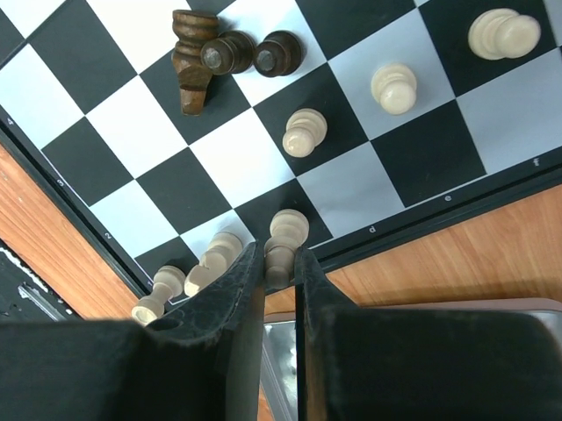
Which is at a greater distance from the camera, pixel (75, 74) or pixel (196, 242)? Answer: Pixel (196, 242).
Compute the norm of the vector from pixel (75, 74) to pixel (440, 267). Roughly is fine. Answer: About 0.20 m.
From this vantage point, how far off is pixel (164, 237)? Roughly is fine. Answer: About 0.20 m.
